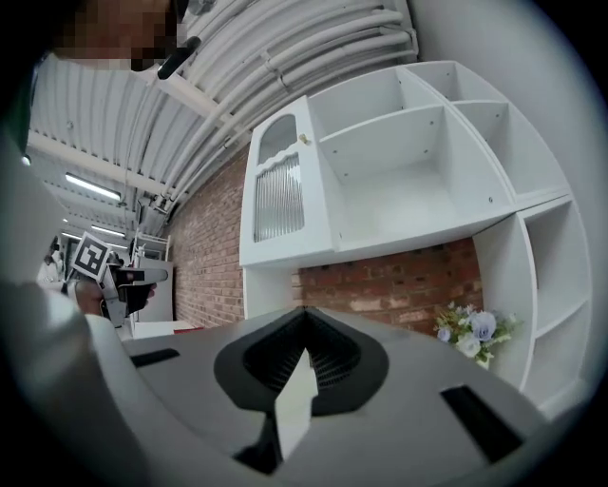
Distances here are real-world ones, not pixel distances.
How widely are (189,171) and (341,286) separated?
2.148 m

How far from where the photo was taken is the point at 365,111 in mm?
518

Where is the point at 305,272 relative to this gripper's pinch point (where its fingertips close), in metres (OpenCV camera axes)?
(0.011, 0.119, 0.567)

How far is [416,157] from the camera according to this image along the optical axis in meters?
0.422

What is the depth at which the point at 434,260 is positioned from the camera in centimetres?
41.7

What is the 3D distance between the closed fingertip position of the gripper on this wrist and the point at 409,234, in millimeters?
241

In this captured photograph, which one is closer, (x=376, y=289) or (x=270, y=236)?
(x=270, y=236)

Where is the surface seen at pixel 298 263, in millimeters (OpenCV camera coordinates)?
(-18, 87, 448)

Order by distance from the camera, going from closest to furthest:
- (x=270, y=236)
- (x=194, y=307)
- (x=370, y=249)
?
(x=370, y=249)
(x=270, y=236)
(x=194, y=307)

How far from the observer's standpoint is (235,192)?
3.920 feet

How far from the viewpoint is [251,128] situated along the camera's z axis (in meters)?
1.187

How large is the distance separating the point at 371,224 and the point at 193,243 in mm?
1905

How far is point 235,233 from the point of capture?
3.430 ft

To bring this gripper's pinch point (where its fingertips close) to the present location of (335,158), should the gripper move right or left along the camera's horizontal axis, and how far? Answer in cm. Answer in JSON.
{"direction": "right", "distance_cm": 11.3}

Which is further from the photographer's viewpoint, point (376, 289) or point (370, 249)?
point (376, 289)

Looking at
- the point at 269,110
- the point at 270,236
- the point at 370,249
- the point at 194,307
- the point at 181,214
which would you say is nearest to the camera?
the point at 370,249

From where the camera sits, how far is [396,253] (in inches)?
19.42

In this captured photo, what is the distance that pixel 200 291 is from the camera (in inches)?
47.05

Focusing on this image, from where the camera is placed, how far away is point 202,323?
1089mm

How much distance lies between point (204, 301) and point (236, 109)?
6.748 feet

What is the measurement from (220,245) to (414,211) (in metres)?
1.318

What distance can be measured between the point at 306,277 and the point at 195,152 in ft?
7.176

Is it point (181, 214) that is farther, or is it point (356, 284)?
point (181, 214)

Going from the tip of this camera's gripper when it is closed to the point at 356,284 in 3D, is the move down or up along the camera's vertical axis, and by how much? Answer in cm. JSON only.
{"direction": "down", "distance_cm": 14.3}

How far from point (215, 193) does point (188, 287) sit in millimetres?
1163

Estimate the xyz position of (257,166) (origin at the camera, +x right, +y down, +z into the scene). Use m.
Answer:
(-0.172, -0.256, 0.486)

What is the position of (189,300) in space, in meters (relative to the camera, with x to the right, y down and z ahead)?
(-1.335, 0.740, 1.324)
